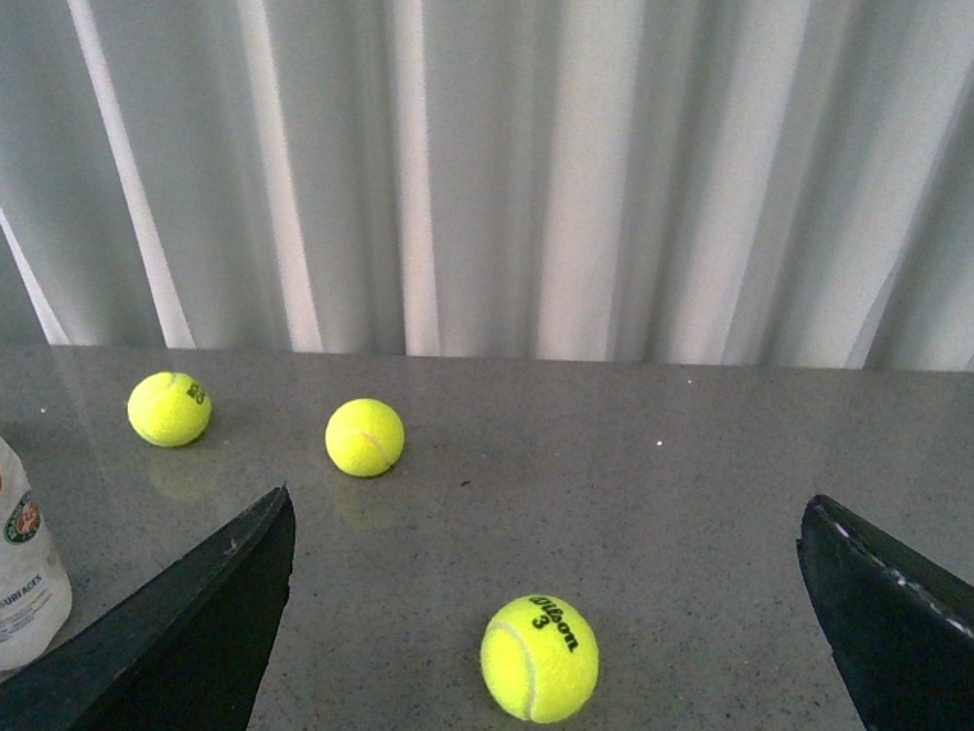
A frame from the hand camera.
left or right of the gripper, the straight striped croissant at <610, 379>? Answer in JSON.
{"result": null}

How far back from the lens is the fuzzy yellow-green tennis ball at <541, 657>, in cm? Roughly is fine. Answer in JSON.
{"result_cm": 32}

